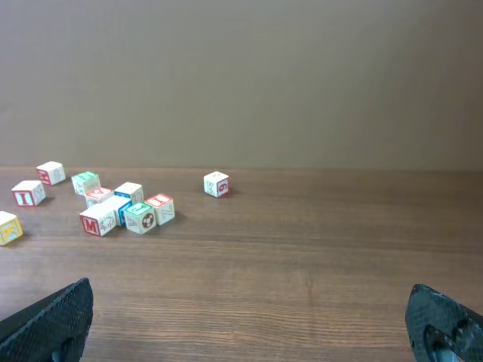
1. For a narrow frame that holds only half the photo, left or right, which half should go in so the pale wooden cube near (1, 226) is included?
Left.
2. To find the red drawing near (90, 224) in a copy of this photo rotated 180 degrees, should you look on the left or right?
Right.
